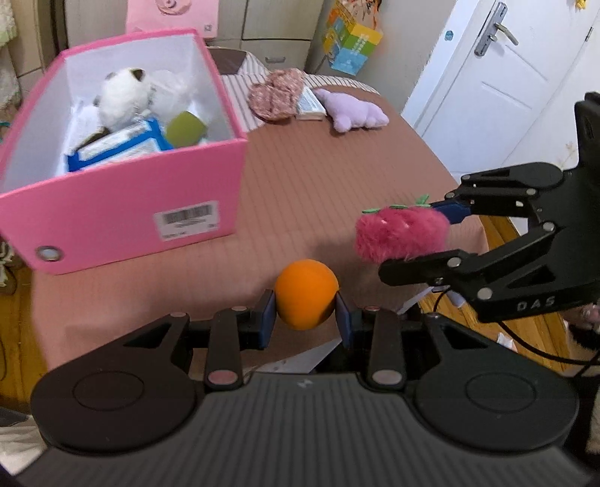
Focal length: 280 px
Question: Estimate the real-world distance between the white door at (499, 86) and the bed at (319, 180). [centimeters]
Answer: ~97.7 cm

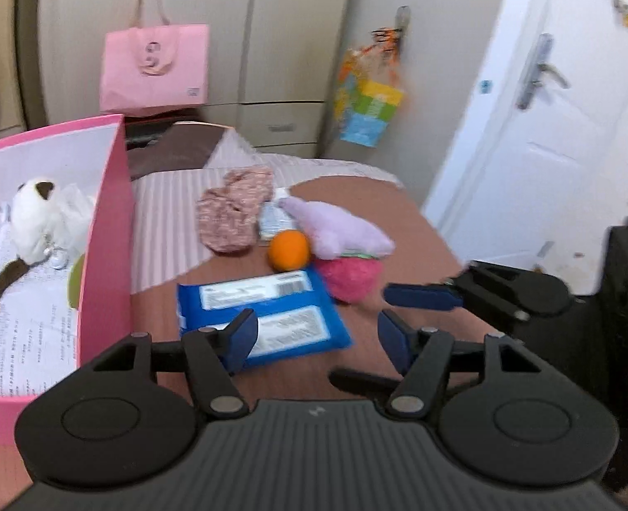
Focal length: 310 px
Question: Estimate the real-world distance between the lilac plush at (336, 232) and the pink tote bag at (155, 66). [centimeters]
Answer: ~77.7 cm

